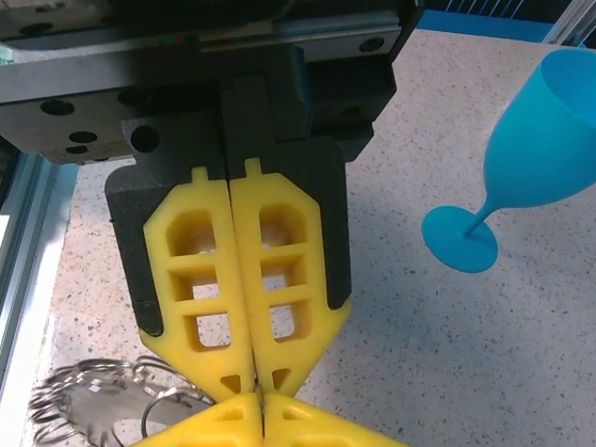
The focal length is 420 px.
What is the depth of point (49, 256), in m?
0.332
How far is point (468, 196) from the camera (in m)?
0.426
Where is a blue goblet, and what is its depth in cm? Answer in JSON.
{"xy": [544, 139], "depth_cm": 25.7}
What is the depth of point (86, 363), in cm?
28.7
